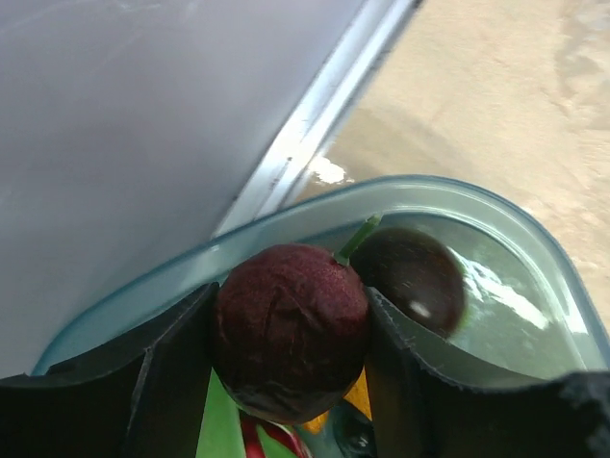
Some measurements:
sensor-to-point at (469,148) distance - 0.22 m
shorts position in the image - not found
